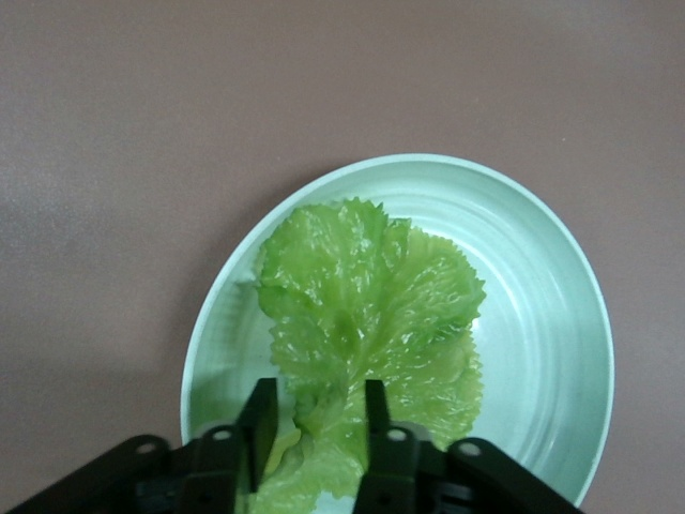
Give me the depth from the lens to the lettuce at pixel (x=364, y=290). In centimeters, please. Approximately 16 centimeters
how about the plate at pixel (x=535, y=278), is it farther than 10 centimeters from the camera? Yes
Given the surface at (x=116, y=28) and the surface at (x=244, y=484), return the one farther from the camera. The surface at (x=116, y=28)
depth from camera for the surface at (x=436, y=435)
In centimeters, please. Approximately 17 centimeters
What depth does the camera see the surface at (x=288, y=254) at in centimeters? Approximately 16 centimeters
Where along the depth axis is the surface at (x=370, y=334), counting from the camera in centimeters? Approximately 16 centimeters
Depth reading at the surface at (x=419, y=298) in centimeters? Approximately 17 centimeters
